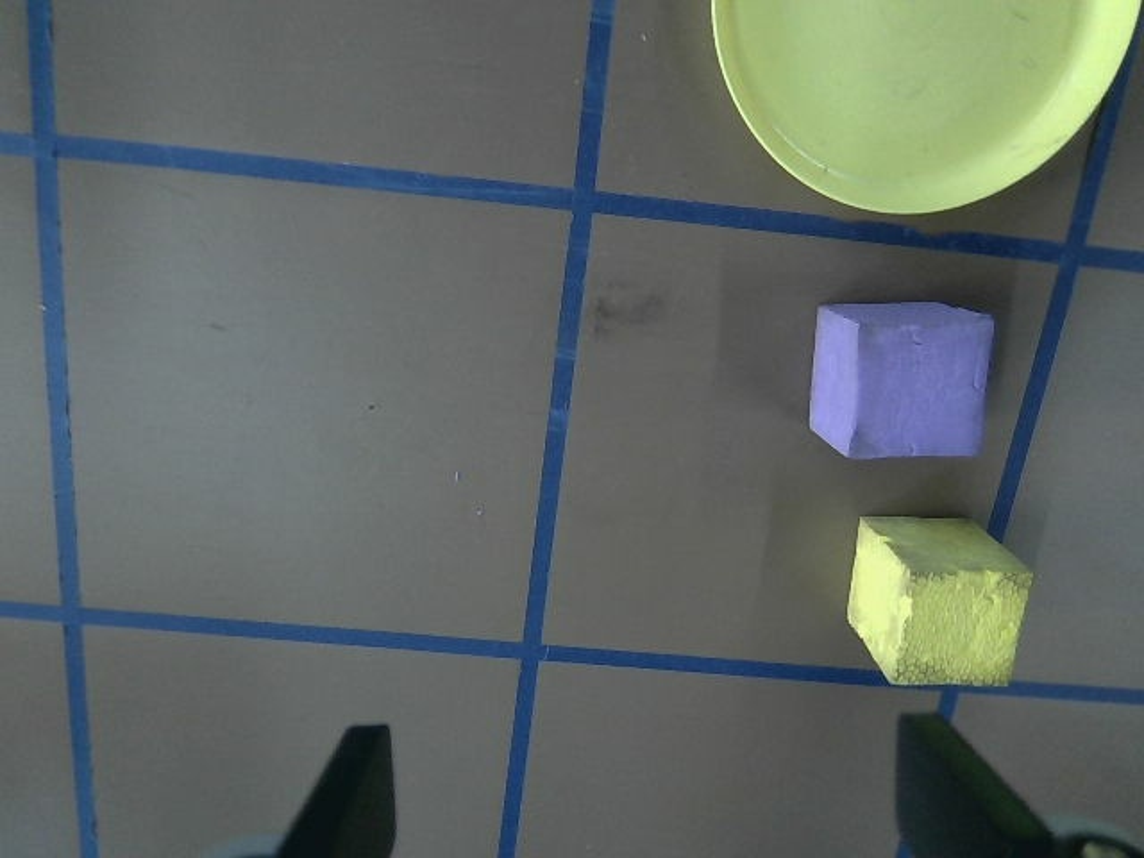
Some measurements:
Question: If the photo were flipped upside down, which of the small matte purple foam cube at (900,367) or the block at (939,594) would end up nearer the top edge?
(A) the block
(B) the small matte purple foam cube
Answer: A

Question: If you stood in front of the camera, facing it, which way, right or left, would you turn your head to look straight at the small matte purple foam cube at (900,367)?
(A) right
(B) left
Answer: B

